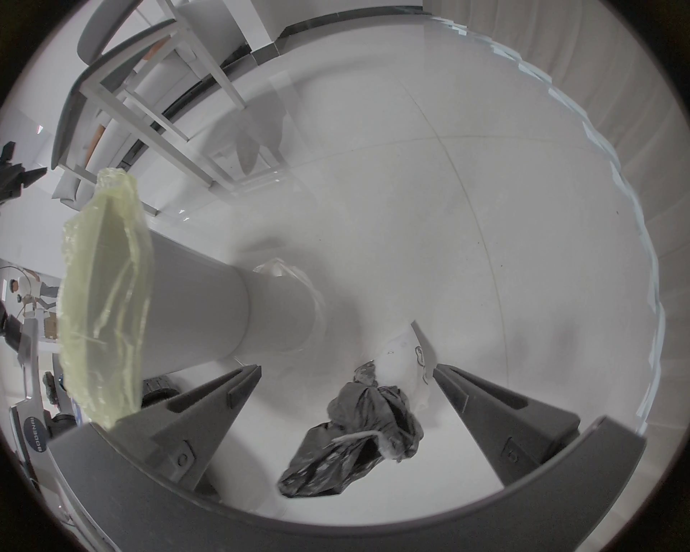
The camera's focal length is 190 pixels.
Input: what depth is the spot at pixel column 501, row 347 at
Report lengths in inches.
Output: 7.9 in
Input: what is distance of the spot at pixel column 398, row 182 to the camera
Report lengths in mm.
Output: 283 mm
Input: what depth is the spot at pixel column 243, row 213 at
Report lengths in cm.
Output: 34.6 cm
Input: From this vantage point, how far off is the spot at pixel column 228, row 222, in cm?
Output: 35.1 cm
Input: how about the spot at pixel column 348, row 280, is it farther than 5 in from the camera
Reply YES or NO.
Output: YES
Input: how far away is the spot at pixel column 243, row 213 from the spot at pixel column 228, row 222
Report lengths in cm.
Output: 4.3 cm
